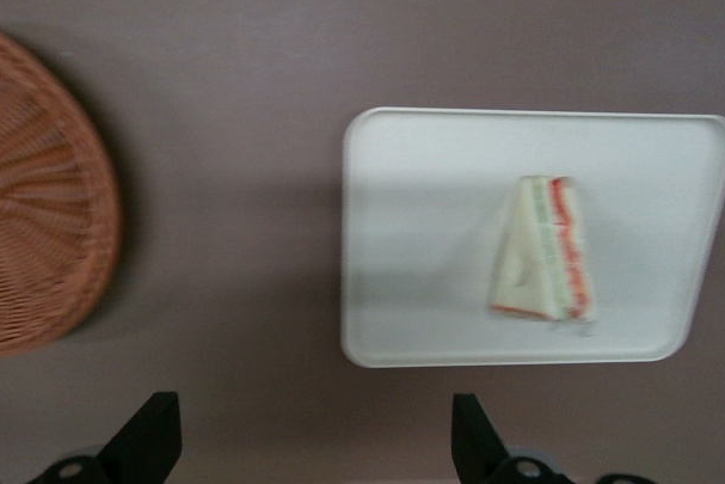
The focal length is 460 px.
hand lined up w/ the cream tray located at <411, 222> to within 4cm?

No.

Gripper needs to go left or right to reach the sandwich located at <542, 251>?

right

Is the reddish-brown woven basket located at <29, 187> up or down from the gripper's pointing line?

up

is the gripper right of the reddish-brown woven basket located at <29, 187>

Yes.

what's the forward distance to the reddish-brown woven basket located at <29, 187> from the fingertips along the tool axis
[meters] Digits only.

0.264

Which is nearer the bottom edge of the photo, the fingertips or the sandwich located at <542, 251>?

The fingertips.

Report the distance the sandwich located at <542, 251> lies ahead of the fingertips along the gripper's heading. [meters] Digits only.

0.282

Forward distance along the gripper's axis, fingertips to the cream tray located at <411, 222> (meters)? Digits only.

0.302

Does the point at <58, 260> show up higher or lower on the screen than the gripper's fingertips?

Higher.

